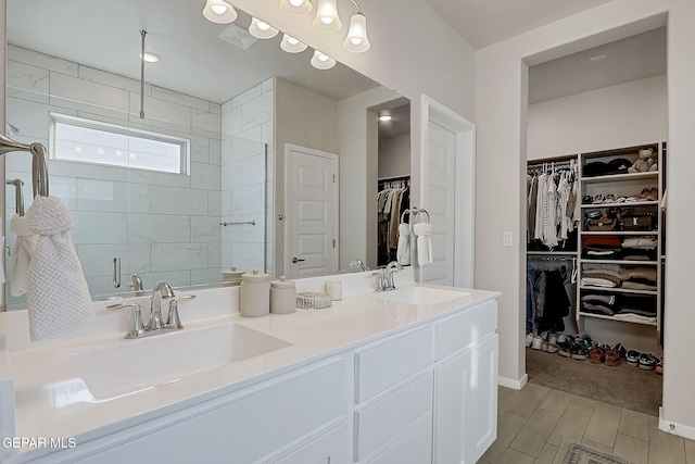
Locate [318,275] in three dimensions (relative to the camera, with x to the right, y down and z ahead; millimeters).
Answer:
(-139, 209, 1739)

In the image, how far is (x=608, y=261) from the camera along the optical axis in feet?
11.1

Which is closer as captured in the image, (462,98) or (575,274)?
(462,98)

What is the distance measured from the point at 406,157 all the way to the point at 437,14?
110cm

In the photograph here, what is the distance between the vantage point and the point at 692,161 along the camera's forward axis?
205 centimetres

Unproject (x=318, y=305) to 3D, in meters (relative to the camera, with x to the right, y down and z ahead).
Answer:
(-0.12, 0.30, 1.49)

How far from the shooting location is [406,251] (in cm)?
230

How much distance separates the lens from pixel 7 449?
0.46m

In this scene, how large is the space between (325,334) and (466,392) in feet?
2.90

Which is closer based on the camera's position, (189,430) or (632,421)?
(189,430)

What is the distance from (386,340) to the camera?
1.15m

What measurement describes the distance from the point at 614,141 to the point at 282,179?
3574 millimetres

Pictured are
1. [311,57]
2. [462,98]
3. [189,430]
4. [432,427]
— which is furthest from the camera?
[462,98]

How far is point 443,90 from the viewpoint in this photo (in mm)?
2586

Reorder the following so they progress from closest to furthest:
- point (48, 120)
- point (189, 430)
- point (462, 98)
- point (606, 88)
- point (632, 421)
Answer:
point (189, 430) < point (48, 120) < point (632, 421) < point (462, 98) < point (606, 88)

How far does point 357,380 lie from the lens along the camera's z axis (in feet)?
3.41

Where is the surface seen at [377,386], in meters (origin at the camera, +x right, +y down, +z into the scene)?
(0.09, 0.47, 1.11)

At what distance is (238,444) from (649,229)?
3891mm

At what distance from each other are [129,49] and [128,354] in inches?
36.6

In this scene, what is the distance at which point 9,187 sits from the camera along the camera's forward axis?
937 mm

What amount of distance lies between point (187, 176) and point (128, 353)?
0.60 meters

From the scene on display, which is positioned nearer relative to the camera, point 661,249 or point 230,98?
point 230,98

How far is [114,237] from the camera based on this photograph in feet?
3.59
